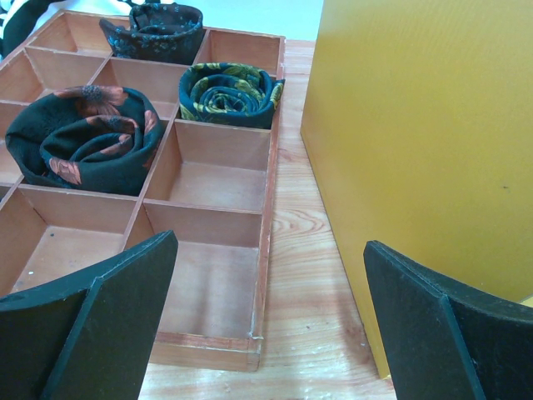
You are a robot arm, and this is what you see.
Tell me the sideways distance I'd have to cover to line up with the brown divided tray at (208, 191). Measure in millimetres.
left: 56 millimetres
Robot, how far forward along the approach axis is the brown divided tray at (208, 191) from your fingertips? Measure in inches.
4.2 inches
